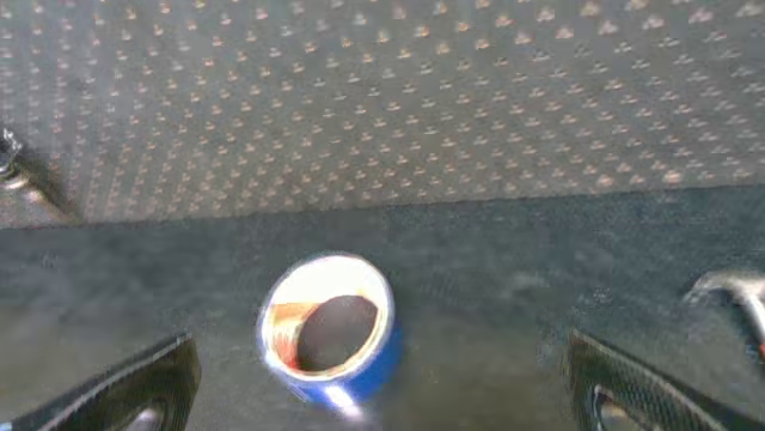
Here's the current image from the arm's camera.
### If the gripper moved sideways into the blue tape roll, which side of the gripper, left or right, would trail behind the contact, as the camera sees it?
right

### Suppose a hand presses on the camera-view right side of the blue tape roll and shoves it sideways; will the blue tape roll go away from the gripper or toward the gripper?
away from the gripper

